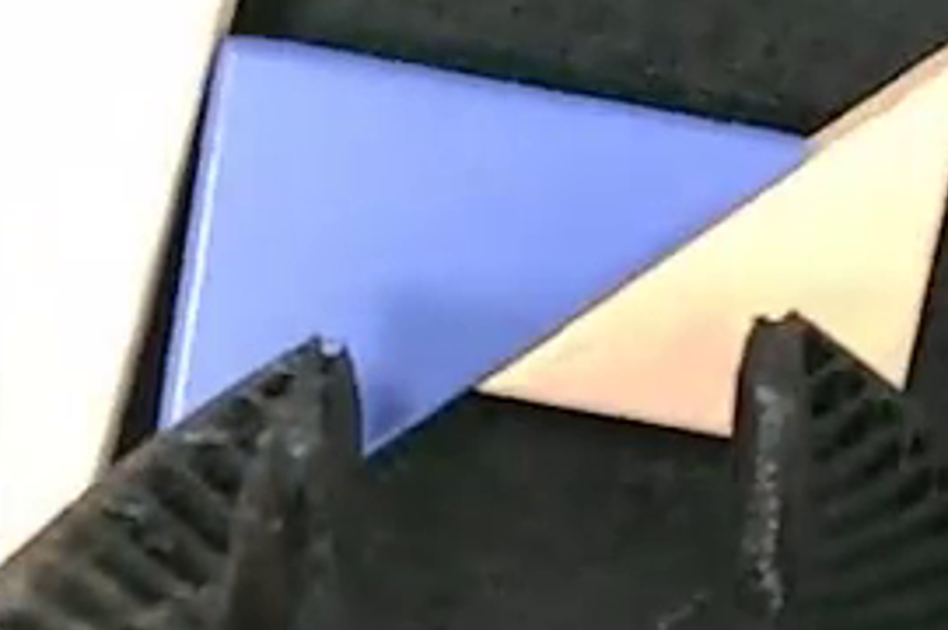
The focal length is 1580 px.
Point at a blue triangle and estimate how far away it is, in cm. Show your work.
Pixel: (425, 218)
Edges: (460, 393), (509, 86)
Apparent size = sqrt((509 - 460)^2 + (393 - 86)^2) = 311 px
Physical size: about 2.5 cm
Depth = focal length * physical size / apparent size = 1580 * 2.5 / 311 = 12.7 cm
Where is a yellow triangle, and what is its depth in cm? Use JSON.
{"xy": [830, 246], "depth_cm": 12.8}
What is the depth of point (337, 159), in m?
0.126
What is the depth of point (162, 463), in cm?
11.0
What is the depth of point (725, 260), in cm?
12.8
